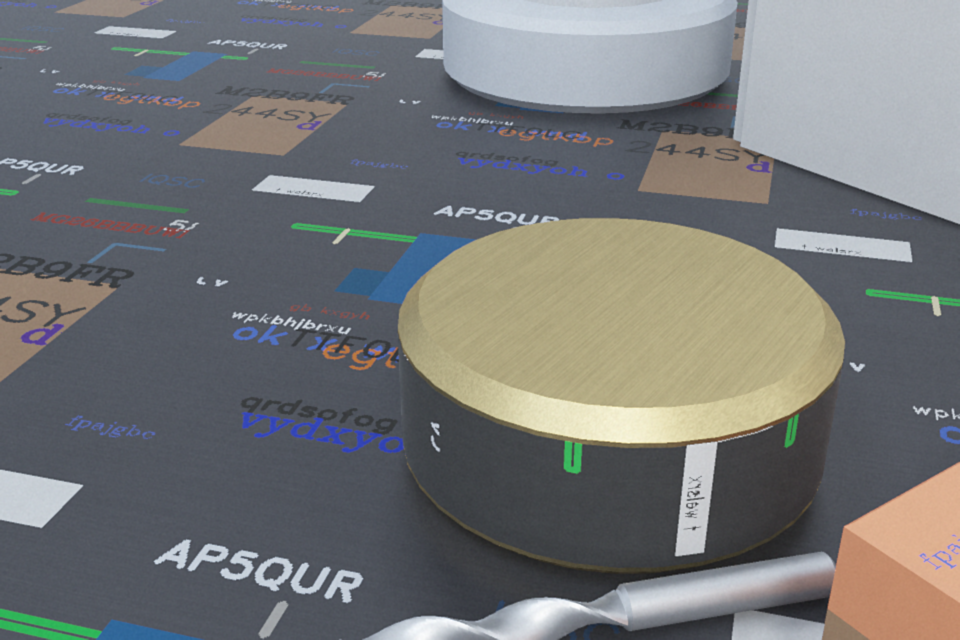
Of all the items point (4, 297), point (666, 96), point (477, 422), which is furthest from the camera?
point (666, 96)

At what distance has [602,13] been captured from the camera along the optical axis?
414 millimetres

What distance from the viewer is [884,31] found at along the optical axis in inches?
12.88

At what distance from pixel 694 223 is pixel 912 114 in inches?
2.86

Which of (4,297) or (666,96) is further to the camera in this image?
(666,96)

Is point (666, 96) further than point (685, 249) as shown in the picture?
Yes

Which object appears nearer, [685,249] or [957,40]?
[685,249]

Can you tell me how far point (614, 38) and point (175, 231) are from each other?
0.178 metres

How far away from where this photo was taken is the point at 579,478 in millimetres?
181

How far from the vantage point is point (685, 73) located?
41.9cm

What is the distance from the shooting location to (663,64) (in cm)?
41.2

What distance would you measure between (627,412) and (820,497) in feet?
0.193

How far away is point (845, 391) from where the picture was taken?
0.809 feet

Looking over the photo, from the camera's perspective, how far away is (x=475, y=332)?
0.200 m

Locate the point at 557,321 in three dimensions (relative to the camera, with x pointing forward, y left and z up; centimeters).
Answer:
(20.3, -1.4, 0.0)

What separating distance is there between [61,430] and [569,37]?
245 millimetres

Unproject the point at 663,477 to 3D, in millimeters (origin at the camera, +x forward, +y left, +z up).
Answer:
(179, -30, -26)

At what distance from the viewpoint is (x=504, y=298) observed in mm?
211

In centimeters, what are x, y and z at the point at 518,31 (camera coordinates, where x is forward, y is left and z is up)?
(41.0, -1.4, 10.8)

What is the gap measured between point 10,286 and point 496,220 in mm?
138

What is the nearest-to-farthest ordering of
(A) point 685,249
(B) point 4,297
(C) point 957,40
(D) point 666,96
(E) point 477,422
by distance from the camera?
(E) point 477,422 → (A) point 685,249 → (B) point 4,297 → (C) point 957,40 → (D) point 666,96

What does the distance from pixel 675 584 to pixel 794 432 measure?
0.033m

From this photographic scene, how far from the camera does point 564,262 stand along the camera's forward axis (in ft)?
0.738
